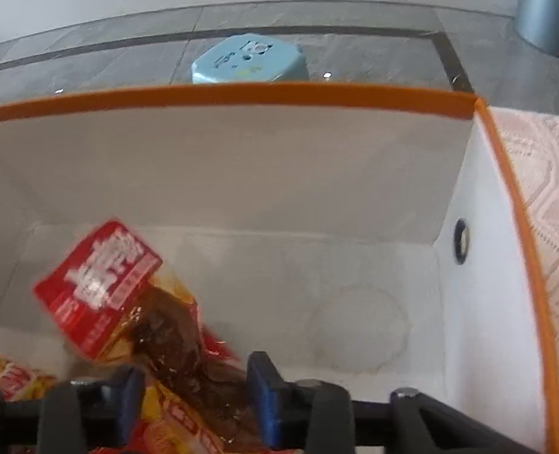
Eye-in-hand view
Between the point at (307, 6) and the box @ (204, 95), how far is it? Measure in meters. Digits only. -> 1.336
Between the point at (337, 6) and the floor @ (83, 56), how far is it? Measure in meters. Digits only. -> 0.843
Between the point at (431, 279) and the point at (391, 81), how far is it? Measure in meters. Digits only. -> 0.929
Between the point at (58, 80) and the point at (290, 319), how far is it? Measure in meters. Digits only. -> 1.303
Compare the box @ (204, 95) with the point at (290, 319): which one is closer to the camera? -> box @ (204, 95)
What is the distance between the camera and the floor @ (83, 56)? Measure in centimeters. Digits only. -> 130.5
